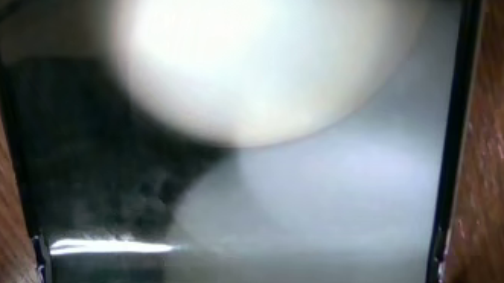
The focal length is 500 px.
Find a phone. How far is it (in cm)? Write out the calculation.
Location: (195, 200)
Edge pixels: (8, 139), (460, 139)
Size in pixels = 460 - 8 = 452 px
Actual size ≈ 7.1 cm
Distance = focal length × actual size / size in pixels = 500 × 7.1 / 452 = 7.9 cm
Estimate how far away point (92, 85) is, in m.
0.075
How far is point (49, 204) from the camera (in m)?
0.084
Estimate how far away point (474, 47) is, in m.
0.074
